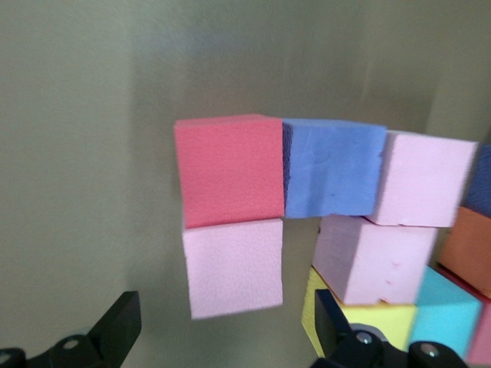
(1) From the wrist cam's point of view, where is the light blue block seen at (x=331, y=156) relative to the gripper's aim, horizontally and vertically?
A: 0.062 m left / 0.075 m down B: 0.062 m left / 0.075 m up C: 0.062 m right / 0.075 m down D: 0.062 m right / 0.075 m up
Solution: D: 0.062 m right / 0.075 m up
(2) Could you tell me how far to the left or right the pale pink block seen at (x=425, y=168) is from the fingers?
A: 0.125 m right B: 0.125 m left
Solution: A: 0.125 m right
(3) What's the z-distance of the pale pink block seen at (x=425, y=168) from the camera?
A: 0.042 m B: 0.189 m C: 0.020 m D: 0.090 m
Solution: B: 0.189 m
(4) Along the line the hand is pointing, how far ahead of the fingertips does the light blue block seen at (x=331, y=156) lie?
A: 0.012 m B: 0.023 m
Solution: B: 0.023 m
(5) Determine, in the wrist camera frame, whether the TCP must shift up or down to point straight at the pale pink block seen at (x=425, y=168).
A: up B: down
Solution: A: up
